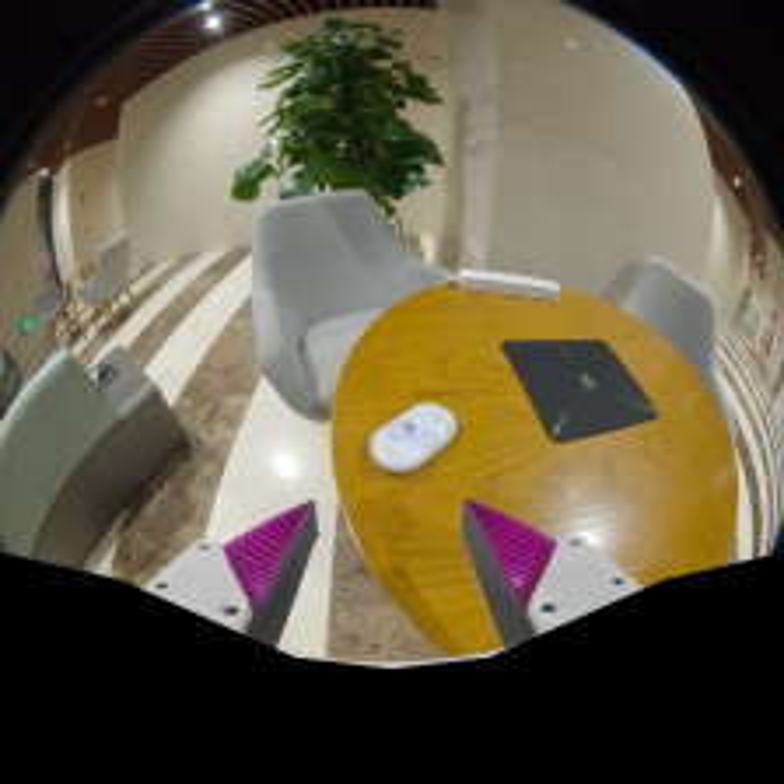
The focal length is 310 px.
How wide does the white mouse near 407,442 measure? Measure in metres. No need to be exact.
0.05 metres

